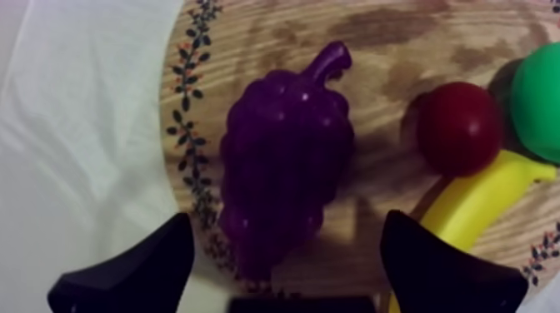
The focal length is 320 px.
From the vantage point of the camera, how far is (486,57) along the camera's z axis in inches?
6.61

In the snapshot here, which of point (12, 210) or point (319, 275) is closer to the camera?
point (319, 275)

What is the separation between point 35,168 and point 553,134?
16.50 inches

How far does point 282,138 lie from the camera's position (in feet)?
0.492

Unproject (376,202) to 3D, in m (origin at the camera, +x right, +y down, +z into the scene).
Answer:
(0.060, 0.027, 0.195)

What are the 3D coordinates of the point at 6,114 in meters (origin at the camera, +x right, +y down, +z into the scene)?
(-0.315, -0.051, 0.269)

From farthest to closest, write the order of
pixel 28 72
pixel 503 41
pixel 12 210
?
pixel 12 210, pixel 28 72, pixel 503 41

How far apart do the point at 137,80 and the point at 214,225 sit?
124 millimetres

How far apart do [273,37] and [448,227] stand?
15.3 cm

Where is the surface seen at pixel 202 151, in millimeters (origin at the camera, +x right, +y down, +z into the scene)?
(-51, -5, 207)

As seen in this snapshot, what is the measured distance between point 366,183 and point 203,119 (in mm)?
111

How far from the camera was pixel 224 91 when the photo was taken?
202 millimetres

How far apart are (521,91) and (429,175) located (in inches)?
3.07

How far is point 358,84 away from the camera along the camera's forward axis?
0.189 meters

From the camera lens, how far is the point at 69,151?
0.813 feet

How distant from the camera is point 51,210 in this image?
26.3 cm

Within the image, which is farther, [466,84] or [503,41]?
[503,41]

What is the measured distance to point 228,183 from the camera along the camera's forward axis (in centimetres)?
16.6

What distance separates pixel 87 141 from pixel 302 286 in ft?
0.692

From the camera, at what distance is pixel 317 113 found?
0.485 ft

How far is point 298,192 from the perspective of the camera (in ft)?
0.504

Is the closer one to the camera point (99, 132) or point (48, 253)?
point (99, 132)

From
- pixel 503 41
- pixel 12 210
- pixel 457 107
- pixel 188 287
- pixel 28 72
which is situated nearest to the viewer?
pixel 457 107
